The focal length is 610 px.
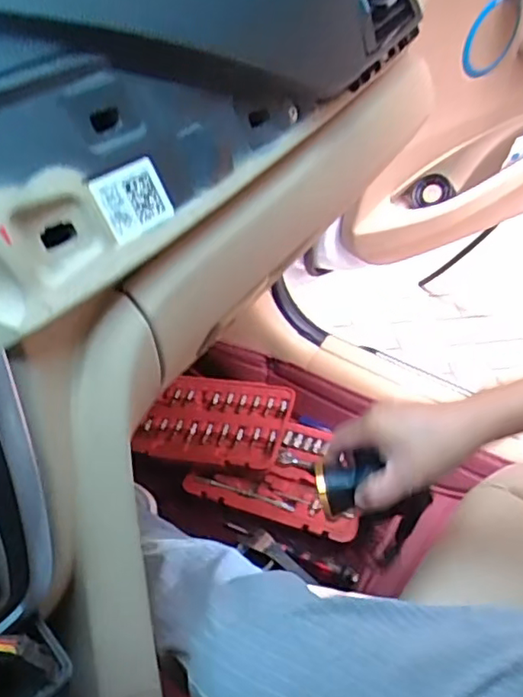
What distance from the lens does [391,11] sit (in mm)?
563

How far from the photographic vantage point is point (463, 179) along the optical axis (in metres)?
1.232

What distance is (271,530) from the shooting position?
800mm

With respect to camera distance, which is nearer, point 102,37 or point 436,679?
point 102,37

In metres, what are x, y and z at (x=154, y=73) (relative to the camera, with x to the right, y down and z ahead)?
(-0.058, -0.150, 0.351)

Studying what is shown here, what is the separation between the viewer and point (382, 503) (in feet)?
1.608

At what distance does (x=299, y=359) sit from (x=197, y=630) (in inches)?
25.10

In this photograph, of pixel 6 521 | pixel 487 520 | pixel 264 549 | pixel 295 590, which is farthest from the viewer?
pixel 264 549

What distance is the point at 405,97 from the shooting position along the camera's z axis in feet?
1.992

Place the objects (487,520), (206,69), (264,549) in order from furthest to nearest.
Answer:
(264,549) > (487,520) > (206,69)

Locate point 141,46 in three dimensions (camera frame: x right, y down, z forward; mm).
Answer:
(-63, -157, 337)

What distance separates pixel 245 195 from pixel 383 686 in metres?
0.313

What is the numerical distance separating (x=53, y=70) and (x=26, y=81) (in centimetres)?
1.8

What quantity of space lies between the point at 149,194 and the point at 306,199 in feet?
0.560

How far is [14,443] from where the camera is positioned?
272 mm

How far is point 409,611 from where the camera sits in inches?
16.69

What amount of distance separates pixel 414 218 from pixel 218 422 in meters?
0.498

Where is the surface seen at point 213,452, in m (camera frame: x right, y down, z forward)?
(-0.069, 0.153, 0.887)

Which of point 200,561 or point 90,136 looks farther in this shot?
point 200,561

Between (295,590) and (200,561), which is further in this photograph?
(200,561)

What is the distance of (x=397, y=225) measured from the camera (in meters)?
1.068

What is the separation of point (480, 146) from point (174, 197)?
40.62 inches

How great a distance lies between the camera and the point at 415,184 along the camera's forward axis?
113.9 centimetres
